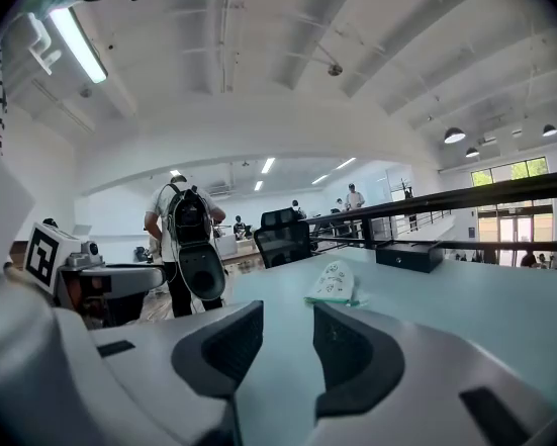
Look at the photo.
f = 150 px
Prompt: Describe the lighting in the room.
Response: Bright, from ceiling lights and windows

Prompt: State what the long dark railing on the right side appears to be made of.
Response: The railing seems to be made of dark painted metal.

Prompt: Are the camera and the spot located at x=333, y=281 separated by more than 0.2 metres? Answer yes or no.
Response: yes

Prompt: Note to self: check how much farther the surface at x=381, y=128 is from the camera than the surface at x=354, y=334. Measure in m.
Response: 3.13

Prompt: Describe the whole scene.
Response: A gripper with two dark-tipped fingers reaches over a pale blue-green table holding a small white packet with green markings and a black box. Behind it is a large white room with a high ceiling, a black mesh-backed chair and a dark railing. Several people are in the background, including one seen from behind wearing a dark backpack-like device.

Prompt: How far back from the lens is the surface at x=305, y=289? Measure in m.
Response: 0.54

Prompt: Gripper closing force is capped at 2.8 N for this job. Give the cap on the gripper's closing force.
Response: 2.8 N

